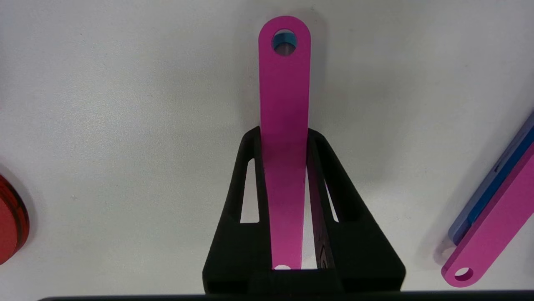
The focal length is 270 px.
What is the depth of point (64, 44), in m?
0.11
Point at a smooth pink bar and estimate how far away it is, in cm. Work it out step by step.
Pixel: (285, 105)
Edges: (261, 142), (306, 142)
Size in the image = 306 - 261 = 45 px
Actual size ≈ 1.8 cm
Depth = focal length · actual size / size in the image = 270 · 1.8 / 45 = 10.8 cm
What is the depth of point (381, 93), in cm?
11.8
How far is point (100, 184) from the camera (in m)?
0.14
